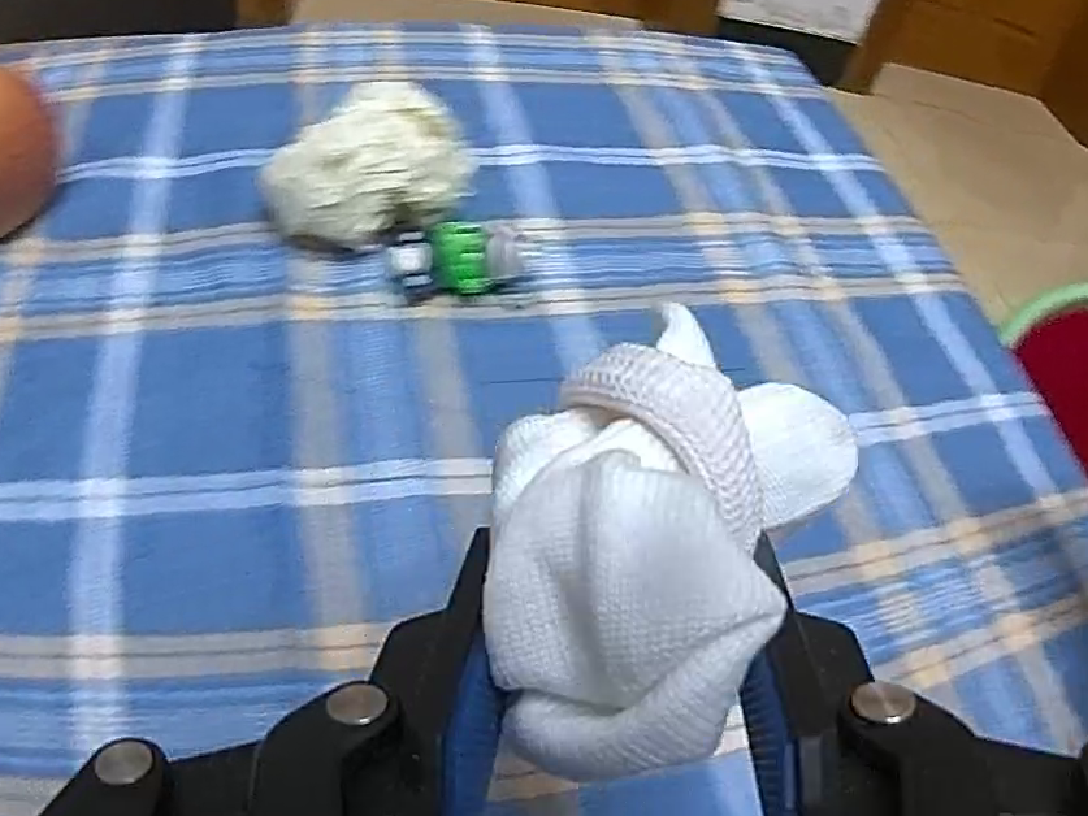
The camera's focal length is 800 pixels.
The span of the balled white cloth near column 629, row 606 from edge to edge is 4.1 centimetres.
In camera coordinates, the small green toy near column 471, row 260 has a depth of 25.6 centimetres.
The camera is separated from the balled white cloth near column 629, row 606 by 8.5 centimetres.
